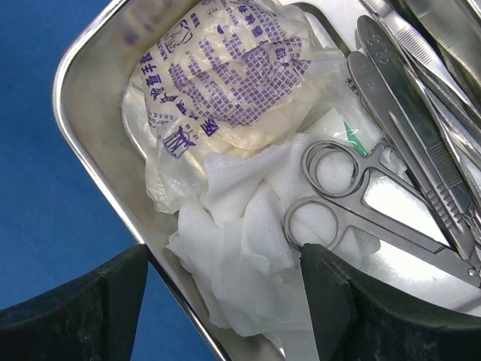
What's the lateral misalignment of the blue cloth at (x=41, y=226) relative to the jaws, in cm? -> left 11.6
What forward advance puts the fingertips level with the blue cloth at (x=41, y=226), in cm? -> 4.5
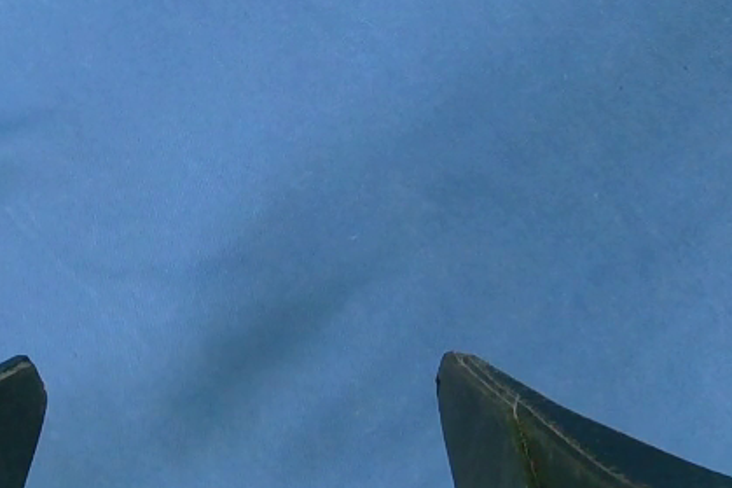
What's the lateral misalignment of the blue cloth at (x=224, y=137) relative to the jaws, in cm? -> left 0.8
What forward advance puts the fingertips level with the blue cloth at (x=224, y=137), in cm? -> 10.3
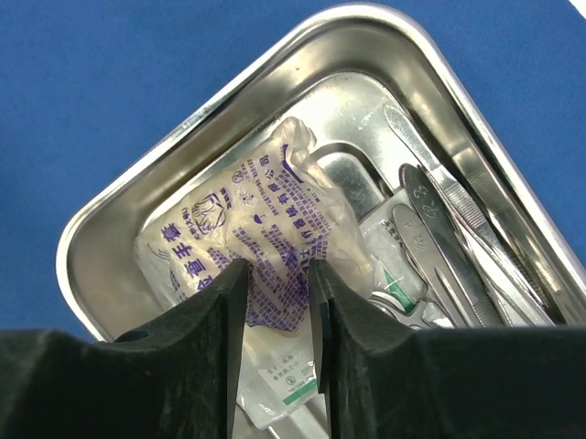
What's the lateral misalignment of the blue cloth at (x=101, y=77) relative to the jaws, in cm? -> left 8.2
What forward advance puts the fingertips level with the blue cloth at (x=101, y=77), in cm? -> 7.8
